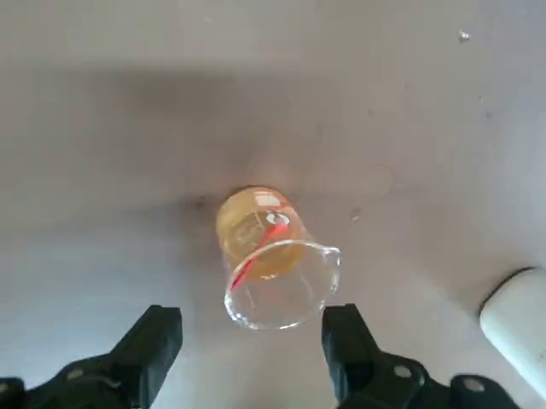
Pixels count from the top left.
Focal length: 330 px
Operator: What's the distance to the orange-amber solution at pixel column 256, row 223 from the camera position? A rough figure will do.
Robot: The orange-amber solution at pixel column 256, row 223 sits about 231 millimeters away.
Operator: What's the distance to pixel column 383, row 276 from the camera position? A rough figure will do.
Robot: Pixel column 383, row 276 sits about 377 millimeters away.
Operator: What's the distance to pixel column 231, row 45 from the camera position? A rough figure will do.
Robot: Pixel column 231, row 45 sits about 229 millimeters away.
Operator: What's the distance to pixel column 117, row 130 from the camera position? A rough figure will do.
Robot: Pixel column 117, row 130 sits about 237 millimeters away.
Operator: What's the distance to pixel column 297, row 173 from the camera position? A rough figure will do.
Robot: Pixel column 297, row 173 sits about 288 millimeters away.
